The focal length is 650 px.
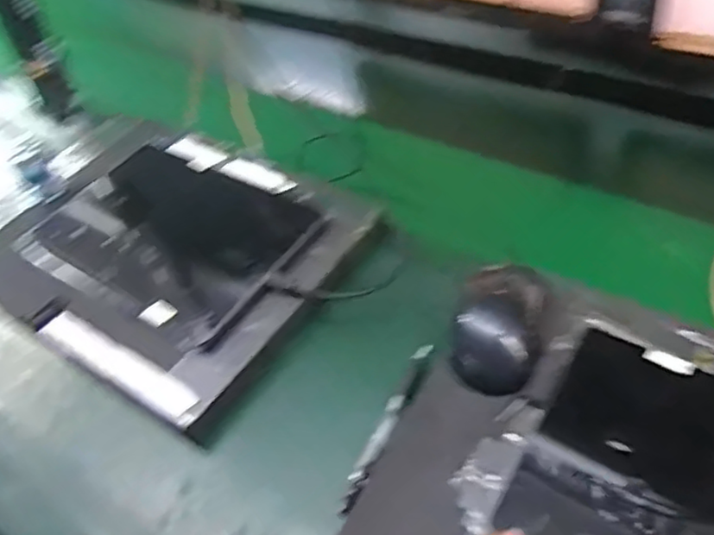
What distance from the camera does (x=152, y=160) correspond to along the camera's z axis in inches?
26.74

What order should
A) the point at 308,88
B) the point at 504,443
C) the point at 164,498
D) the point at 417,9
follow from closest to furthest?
the point at 504,443, the point at 164,498, the point at 417,9, the point at 308,88

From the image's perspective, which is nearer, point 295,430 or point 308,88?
point 295,430

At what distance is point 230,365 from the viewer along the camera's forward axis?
51.6cm

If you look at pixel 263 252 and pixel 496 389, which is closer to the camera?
pixel 496 389

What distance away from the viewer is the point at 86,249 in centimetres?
61.1

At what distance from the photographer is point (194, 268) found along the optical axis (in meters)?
0.565

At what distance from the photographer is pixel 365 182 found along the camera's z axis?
66.2 cm

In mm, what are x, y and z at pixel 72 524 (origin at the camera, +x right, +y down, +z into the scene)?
(-194, 174, 469)

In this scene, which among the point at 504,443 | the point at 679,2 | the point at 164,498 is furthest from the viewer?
the point at 679,2

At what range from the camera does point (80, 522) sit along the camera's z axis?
1.542ft

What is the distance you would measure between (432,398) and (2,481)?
32.1 centimetres

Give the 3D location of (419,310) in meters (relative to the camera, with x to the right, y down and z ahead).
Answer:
(0.051, 0.033, 0.535)

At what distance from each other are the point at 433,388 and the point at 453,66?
55.7 centimetres

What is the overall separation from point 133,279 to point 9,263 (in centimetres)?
14.6

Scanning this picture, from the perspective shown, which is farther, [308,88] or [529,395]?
[308,88]

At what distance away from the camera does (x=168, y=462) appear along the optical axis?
0.504 m

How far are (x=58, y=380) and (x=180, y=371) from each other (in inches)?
4.80

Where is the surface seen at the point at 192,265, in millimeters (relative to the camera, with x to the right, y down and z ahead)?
(-140, -4, 566)

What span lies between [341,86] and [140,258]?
1.622 feet

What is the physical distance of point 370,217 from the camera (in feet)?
1.957

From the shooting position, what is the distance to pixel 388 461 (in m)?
0.455

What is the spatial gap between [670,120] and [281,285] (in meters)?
0.512
